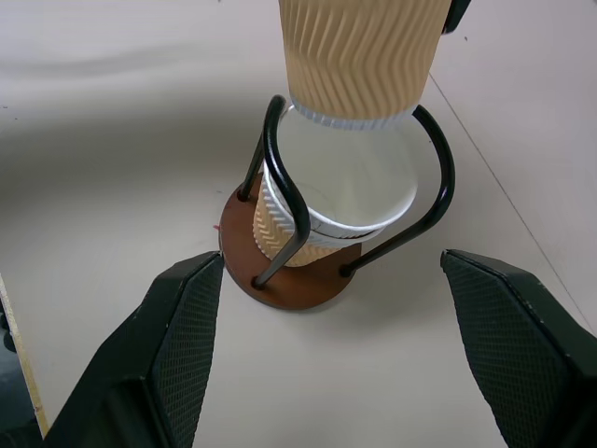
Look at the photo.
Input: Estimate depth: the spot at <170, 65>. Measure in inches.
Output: Somewhere near 11.5 inches.
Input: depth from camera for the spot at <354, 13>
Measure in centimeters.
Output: That's 10.4 centimeters.
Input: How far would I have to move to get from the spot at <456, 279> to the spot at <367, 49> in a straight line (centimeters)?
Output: My estimate is 7.4 centimeters.
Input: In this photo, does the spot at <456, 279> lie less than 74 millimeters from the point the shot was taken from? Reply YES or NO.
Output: NO
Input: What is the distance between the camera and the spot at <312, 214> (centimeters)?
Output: I'd say 16.3 centimeters.
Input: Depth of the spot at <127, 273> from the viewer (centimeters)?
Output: That's 23.5 centimeters.
